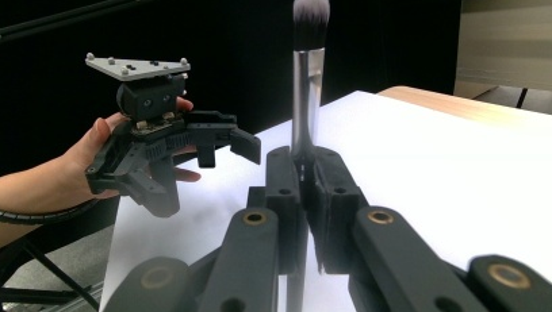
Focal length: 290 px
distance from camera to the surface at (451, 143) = 0.369 m
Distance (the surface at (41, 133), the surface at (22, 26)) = 0.335 m
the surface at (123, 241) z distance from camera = 0.376 m
